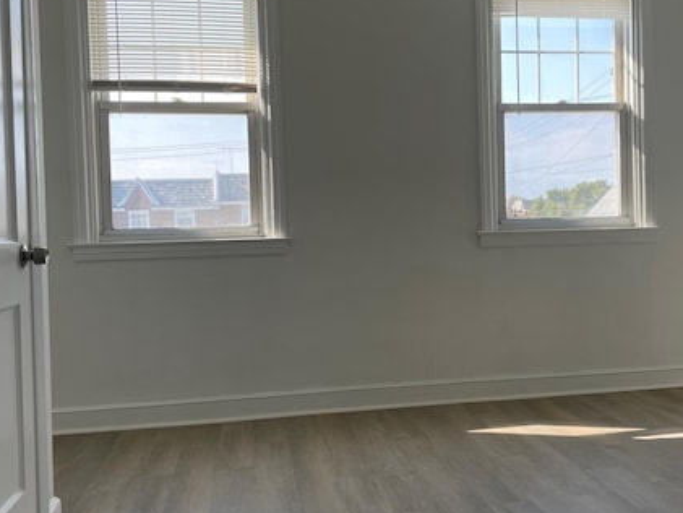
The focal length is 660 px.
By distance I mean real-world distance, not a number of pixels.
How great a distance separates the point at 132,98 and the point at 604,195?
268 cm

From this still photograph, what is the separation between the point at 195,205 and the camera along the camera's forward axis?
3561mm

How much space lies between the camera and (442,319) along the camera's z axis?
3668 millimetres

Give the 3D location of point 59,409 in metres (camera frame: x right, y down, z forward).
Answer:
(-1.40, 0.76, 3.48)

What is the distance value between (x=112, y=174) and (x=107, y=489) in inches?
62.2

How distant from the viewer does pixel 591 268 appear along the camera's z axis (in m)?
3.74

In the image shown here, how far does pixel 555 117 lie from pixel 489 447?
193 centimetres

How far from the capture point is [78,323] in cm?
350

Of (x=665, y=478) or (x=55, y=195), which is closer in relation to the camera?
(x=665, y=478)

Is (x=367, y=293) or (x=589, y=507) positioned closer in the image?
(x=589, y=507)

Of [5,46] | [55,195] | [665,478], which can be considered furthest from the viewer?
[55,195]

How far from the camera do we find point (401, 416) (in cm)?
347

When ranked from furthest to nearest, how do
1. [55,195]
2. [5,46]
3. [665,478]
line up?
[55,195]
[665,478]
[5,46]

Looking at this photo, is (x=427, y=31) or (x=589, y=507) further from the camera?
(x=427, y=31)

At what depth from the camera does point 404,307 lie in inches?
143

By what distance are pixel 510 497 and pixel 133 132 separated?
2.52 metres

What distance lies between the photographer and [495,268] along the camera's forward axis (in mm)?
3684

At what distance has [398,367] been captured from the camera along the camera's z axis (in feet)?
12.0

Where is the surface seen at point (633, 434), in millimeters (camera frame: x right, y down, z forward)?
(1357, 826, 3009)

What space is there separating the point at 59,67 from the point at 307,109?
124 centimetres

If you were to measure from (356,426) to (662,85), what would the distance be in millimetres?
2608

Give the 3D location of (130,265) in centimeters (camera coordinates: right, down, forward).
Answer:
(-107, 4, 350)

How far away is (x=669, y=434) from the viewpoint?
2982 mm
